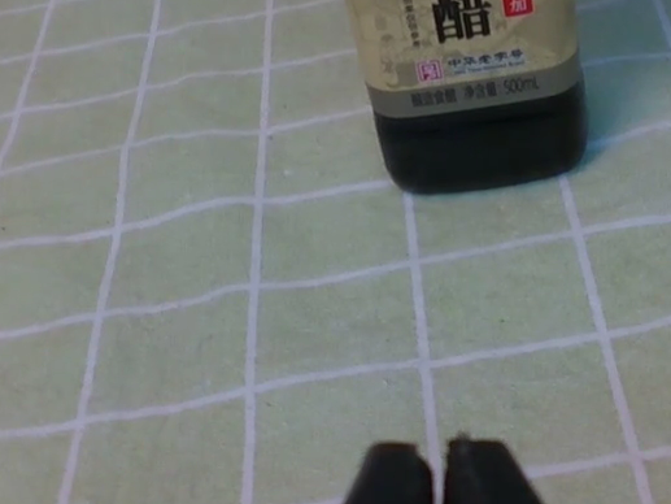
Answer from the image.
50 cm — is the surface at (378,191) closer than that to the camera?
yes
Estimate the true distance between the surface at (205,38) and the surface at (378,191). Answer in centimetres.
13.5 cm
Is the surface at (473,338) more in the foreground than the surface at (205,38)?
yes
